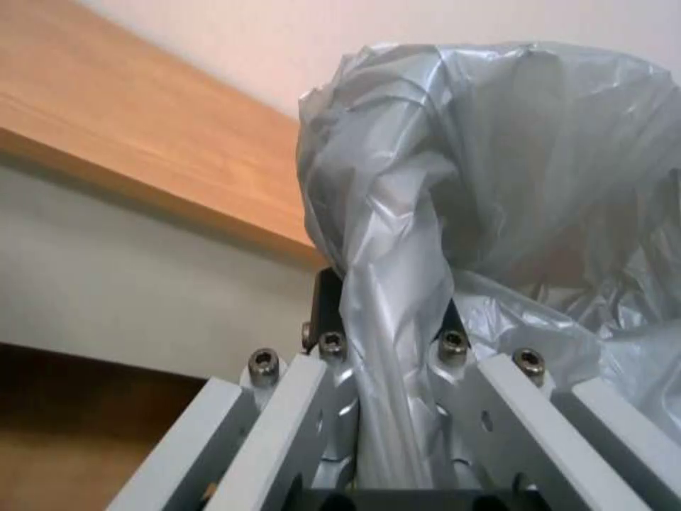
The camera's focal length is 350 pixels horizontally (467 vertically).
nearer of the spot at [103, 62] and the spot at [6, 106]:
spot at [6, 106]
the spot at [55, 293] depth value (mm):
285
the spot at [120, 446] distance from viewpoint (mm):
513
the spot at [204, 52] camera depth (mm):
523
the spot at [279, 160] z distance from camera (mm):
420
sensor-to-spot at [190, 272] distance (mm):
298
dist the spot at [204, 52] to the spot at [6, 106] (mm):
327
